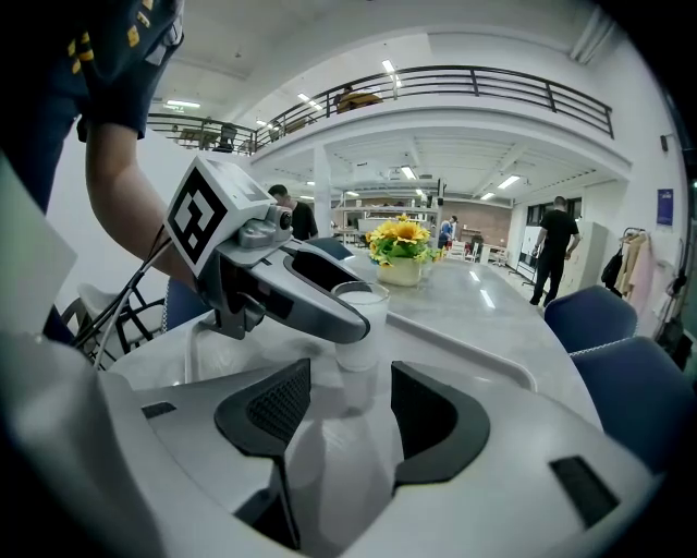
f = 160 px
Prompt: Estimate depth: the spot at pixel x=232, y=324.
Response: It's roughly 5.3 inches from the lens.

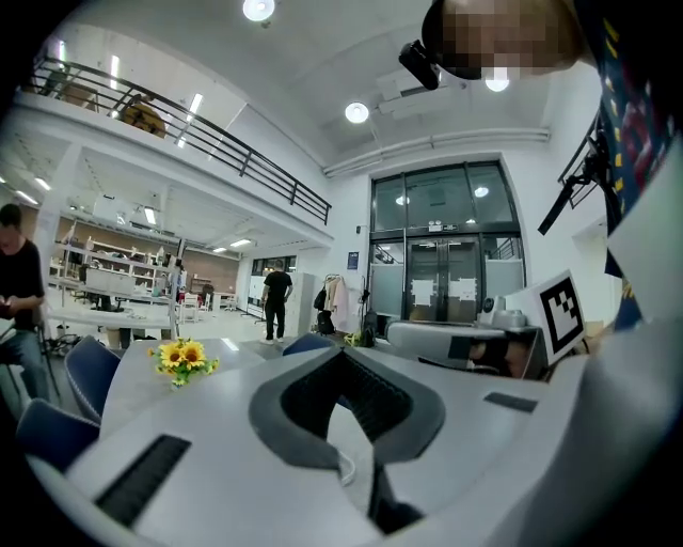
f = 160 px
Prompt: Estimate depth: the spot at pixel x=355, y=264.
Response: It's roughly 155.8 inches from the lens.

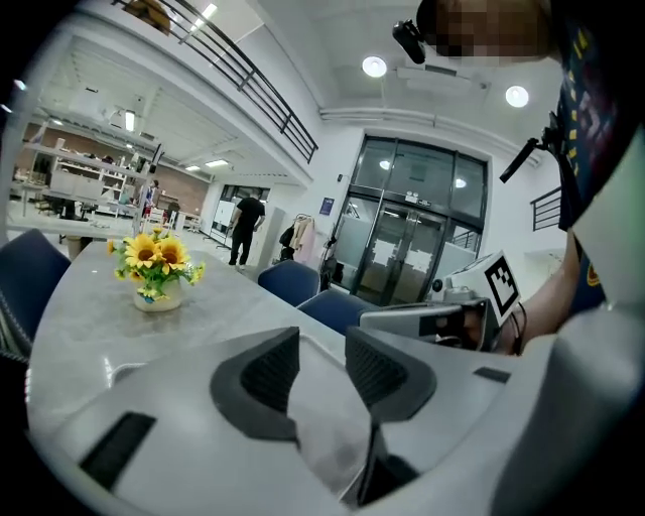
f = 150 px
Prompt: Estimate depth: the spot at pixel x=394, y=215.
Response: It's roughly 135.4 inches from the lens.

